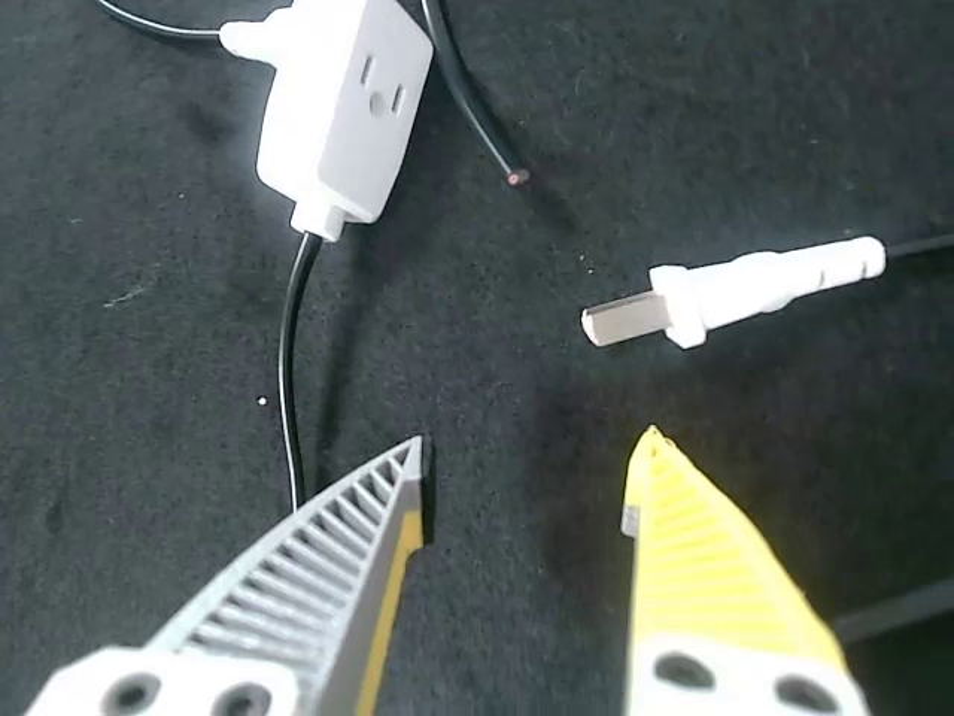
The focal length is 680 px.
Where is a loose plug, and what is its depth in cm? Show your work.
Position in the image: (731, 291)
Endpoints: (581, 320), (873, 278)
Size in pixels = sqrt((873 - 581)**2 + (320 - 278)**2) = 295 px
True size ~ 5.6 cm
Depth = focal length * true size / size in pixels = 680 * 5.6 / 295 = 12.9 cm
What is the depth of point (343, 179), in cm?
15.4
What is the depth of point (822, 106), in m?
0.139
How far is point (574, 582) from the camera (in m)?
0.141
